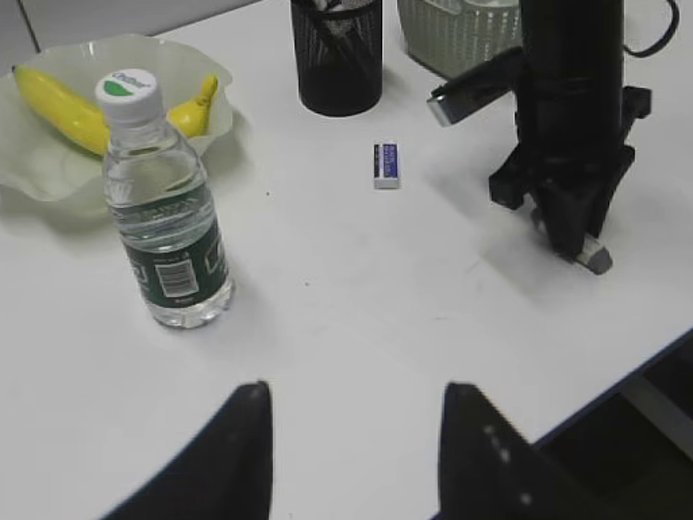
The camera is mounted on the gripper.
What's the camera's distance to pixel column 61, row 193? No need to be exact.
Seen from the camera, pixel column 61, row 193 lies at a depth of 54 centimeters.
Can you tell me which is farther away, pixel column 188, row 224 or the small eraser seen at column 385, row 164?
Of pixel column 188, row 224 and the small eraser seen at column 385, row 164, the one with the larger depth is the small eraser seen at column 385, row 164.
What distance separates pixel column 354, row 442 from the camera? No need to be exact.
Measured from the camera, pixel column 354, row 442 is 38 centimeters away.
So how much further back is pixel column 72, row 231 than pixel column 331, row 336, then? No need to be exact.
Along the optical axis, pixel column 72, row 231 is offset behind pixel column 331, row 336 by 7 centimeters.
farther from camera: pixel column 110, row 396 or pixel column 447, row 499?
Between pixel column 110, row 396 and pixel column 447, row 499, the more distant from the lens is pixel column 110, row 396.
